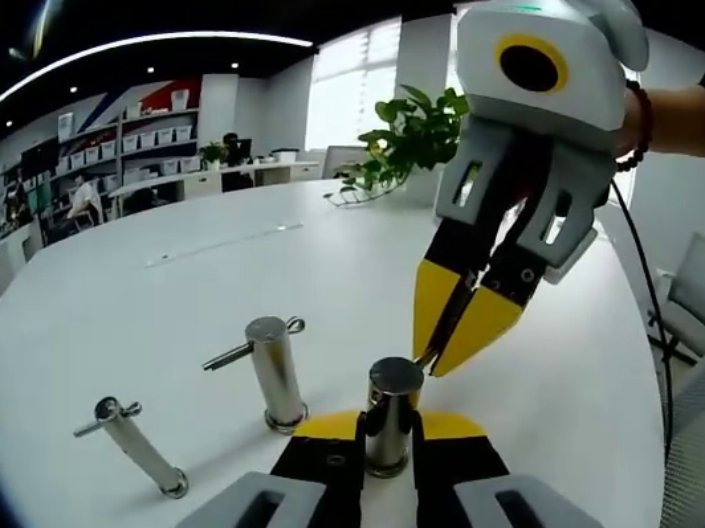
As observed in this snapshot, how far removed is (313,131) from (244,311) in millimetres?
4332

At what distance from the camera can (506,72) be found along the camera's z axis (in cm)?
7.5

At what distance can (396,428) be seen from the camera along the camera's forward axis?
99mm

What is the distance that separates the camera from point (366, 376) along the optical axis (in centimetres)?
17.6

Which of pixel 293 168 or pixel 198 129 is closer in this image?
pixel 293 168

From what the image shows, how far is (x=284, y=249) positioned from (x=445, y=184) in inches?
11.84

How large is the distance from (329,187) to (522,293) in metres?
0.985

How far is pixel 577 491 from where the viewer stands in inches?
2.91

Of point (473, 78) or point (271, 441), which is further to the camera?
point (271, 441)

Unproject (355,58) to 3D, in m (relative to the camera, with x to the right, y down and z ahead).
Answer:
(-0.044, -2.798, 3.072)

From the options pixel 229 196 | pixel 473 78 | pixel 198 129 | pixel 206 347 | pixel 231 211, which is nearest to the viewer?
pixel 473 78

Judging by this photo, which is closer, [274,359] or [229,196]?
[274,359]

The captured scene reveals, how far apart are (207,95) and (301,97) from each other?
1912 millimetres

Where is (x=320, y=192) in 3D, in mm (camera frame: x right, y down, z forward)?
(-107, -231, 884)

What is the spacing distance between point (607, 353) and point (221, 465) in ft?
1.069

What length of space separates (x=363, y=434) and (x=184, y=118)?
5.614 m

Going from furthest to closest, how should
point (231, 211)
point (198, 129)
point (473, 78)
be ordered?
1. point (198, 129)
2. point (231, 211)
3. point (473, 78)

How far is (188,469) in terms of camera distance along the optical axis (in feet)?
0.324

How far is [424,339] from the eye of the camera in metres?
0.116

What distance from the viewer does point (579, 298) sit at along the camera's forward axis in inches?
11.23

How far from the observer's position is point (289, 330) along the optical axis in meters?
0.122

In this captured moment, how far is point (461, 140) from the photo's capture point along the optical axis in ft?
0.409

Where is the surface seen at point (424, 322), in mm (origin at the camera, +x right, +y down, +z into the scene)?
(31, 25, 118)
